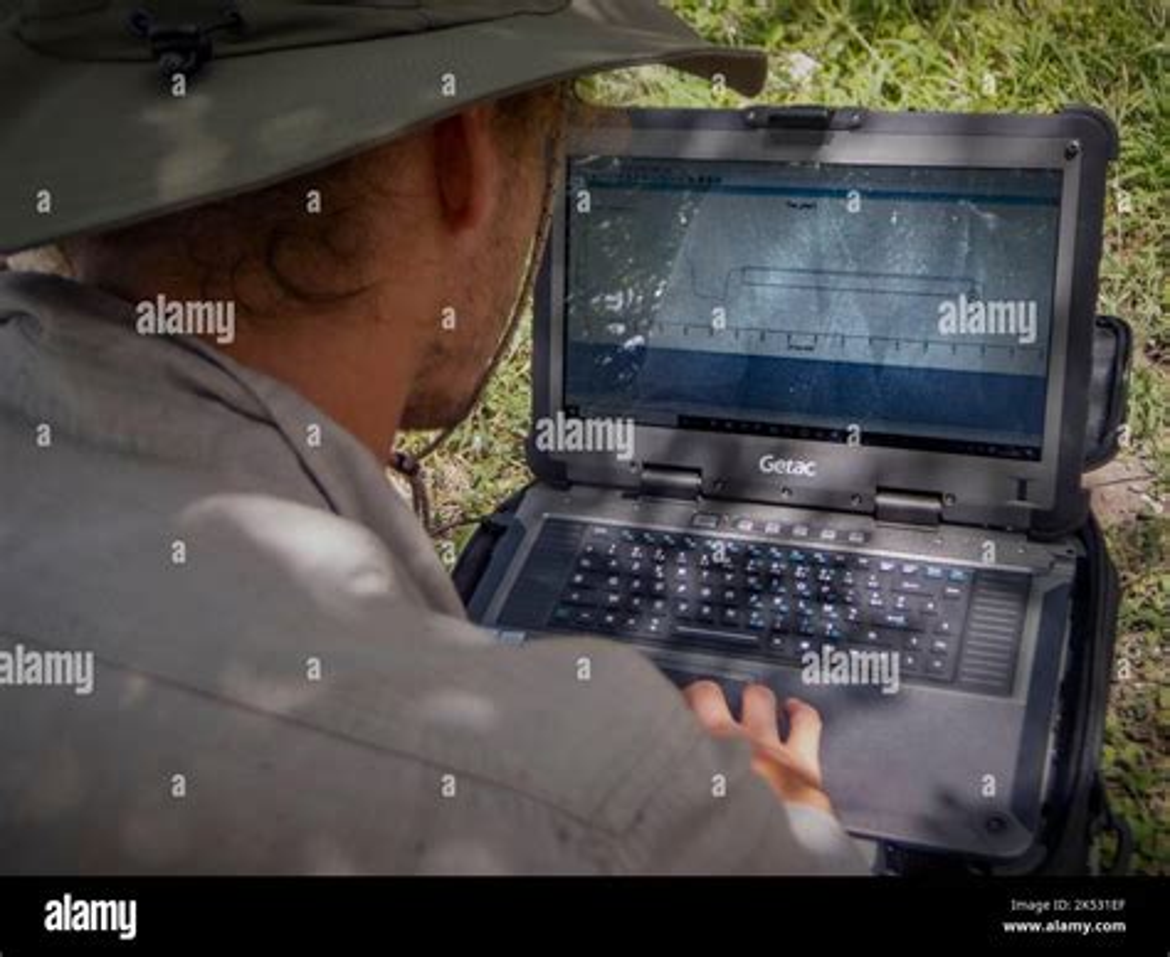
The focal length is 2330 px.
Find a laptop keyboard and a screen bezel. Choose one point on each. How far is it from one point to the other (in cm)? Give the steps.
Laptop keyboard: at (763, 600), depth ≈ 157.3 cm
Screen bezel: at (835, 460), depth ≈ 164.5 cm
Gap across the image ≈ 11.1 cm
Depth gap = 164.5 − 157.3 = 7.2 cm
Straight-line distance = √(gap across the image² + depth gap²) = √(11.1² + 7.2²) = 13.2 cm
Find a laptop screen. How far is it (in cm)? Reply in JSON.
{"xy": [815, 299], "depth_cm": 164.4}
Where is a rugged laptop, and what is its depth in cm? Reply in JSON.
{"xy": [828, 435], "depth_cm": 165.1}
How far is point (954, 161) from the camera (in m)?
1.583
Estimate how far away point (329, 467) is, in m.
1.242
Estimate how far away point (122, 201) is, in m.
1.166
